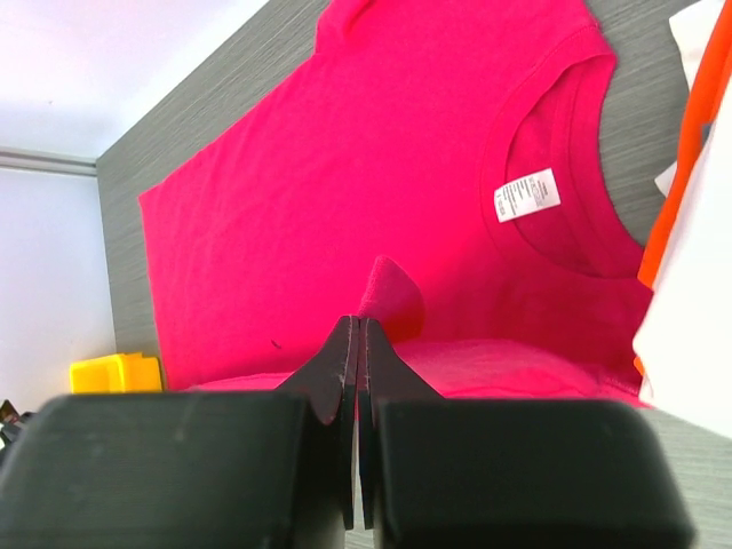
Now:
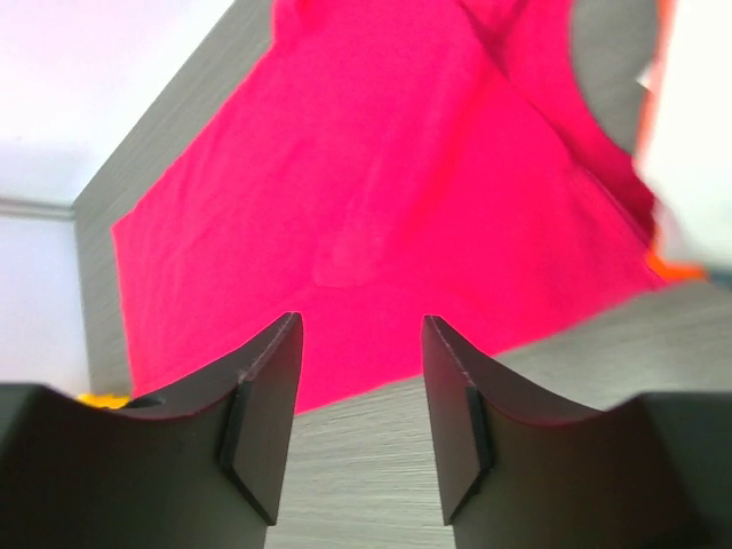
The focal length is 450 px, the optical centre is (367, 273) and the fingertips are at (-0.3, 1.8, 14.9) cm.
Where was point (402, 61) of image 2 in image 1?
[441, 104]
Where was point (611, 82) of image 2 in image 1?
[631, 174]
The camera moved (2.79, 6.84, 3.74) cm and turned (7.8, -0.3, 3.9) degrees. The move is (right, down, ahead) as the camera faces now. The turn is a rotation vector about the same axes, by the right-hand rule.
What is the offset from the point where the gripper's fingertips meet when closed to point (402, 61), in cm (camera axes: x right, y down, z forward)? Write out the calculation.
Match in image 1: (441, 104)
Lens distortion: small
Without the rotation = (441, 104) rotated by (-7.8, 0.3, -3.9) degrees = (431, 166)
Disparity in y = 166 - 61 = 105 px
Pixels from centre = 166 - 273 = -107 px
Depth = (focal length * move down - pixels from centre * move ahead) / disparity = (450 * 6.84 - (-107) * 3.74) / 105 = (3078 - (-400.18)) / 105 = 3478.18 / 105 = 33.1 cm
Right of the camera: about 2.5 cm
Down from the camera: about -15.8 cm
Offset = (right, down, depth) - fingertips = (2.5, -15.8, 33.1) - (-0.3, 1.8, 14.9) = (2.8, -17.6, 18.2) cm
Between the fingers? no
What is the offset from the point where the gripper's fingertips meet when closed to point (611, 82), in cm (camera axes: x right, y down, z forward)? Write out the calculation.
Match in image 1: (631, 174)
Lens distortion: small
Without the rotation = (631, 174) rotated by (-7.8, 0.3, -3.9) degrees = (623, 219)
Disparity in y = 219 - 82 = 137 px
Pixels from centre = 219 - 273 = -54 px
Depth = (focal length * move down - pixels from centre * move ahead) / disparity = (450 * 6.84 - (-54) * 3.74) / 137 = (3078 - (-201.96)) / 137 = 3279.96 / 137 = 23.9 cm
Right of the camera: about 13.1 cm
Down from the camera: about -10.3 cm
Offset = (right, down, depth) - fingertips = (13.1, -10.3, 23.9) - (-0.3, 1.8, 14.9) = (13.4, -12.1, 9.0) cm
Between the fingers? no
